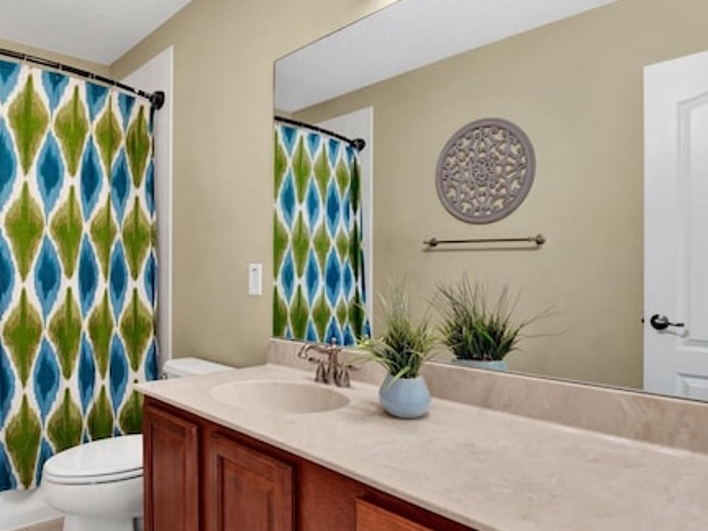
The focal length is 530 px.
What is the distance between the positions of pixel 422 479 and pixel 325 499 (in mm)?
231

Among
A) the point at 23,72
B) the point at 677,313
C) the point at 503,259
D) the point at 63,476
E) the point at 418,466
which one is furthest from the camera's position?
the point at 23,72

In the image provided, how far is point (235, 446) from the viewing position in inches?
49.5

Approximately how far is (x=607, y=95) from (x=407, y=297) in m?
0.71

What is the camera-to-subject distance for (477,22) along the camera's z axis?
1.49 metres

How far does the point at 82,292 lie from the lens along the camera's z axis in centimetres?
233

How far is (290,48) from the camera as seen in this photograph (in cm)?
197

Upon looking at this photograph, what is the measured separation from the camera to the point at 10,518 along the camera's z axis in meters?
2.14

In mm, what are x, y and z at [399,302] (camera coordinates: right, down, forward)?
(129, 113, 1633)

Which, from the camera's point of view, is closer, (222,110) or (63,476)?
(63,476)

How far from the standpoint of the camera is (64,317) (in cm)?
226

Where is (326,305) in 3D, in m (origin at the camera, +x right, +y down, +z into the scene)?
(-0.10, 0.14, 1.89)

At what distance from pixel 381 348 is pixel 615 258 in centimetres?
57

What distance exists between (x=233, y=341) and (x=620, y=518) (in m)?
1.65

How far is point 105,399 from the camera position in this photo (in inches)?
94.7

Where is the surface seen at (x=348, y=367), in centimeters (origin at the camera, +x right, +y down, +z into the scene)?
(-2, 32, 166)

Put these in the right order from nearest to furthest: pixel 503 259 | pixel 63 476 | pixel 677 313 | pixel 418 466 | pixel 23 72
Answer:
pixel 418 466 → pixel 677 313 → pixel 503 259 → pixel 63 476 → pixel 23 72

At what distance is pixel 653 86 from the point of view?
1206 millimetres

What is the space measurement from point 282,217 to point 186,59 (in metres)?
1.05

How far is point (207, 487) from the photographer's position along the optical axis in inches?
53.1

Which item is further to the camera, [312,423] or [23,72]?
[23,72]

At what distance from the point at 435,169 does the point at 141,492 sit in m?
1.51

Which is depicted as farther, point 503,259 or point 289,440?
point 503,259
